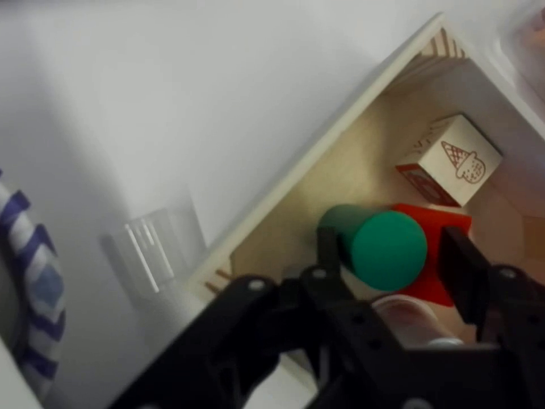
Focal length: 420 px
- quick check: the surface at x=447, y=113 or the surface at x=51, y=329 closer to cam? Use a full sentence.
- When the surface at x=447, y=113 and the surface at x=51, y=329 are compared by distance to the camera, the closer is the surface at x=51, y=329.
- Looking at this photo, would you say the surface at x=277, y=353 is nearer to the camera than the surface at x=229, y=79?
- yes
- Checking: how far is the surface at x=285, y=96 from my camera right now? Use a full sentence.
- From the viewpoint of this photo, the surface at x=285, y=96 is 20.7 cm away.
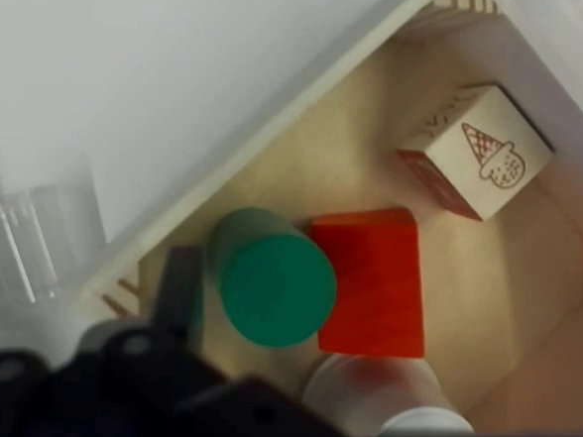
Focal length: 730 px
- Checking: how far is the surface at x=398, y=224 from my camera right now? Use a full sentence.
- From the viewpoint of this photo, the surface at x=398, y=224 is 21.5 cm away.
